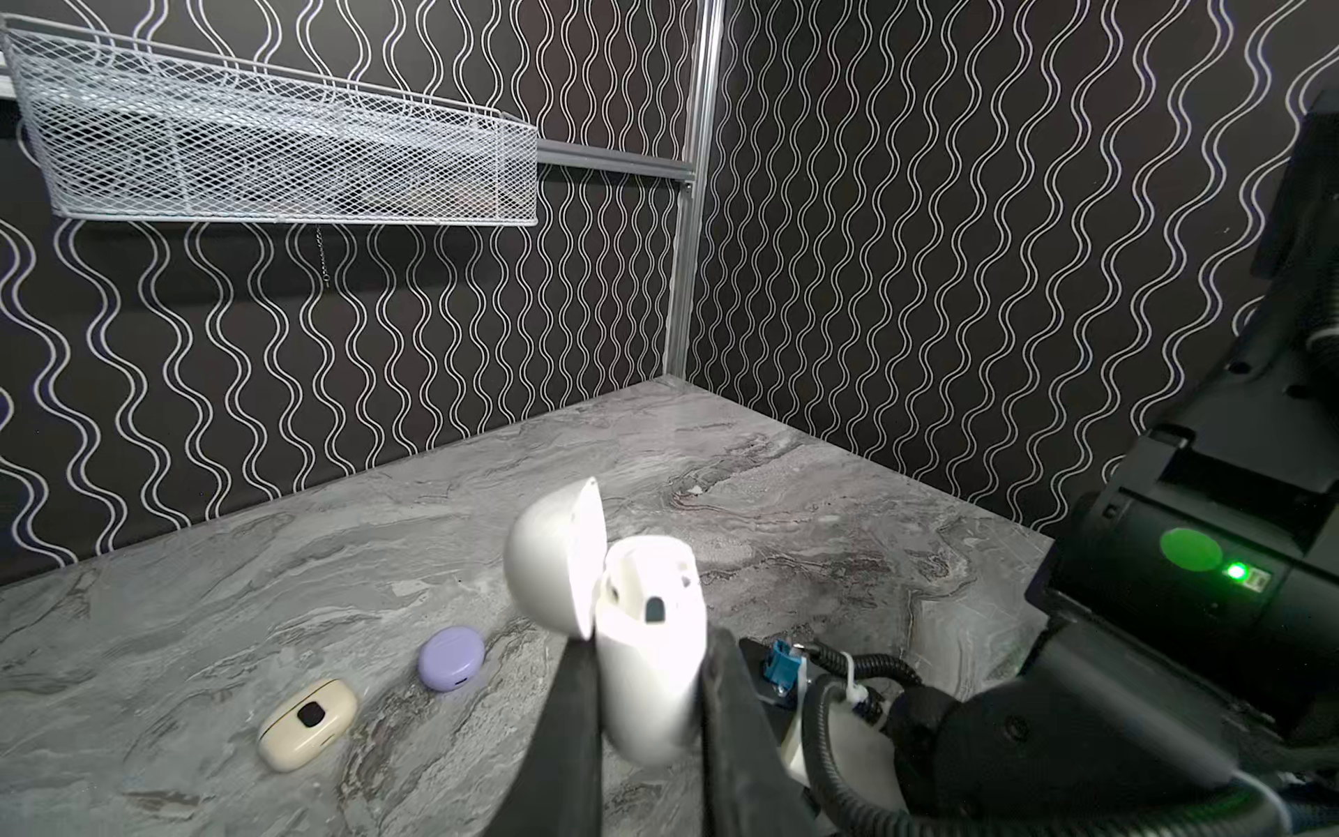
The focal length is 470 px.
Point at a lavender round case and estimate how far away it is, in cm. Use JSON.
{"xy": [453, 652], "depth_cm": 38.2}
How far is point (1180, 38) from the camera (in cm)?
48.8
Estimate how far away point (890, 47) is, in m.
0.672
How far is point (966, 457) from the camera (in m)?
0.720
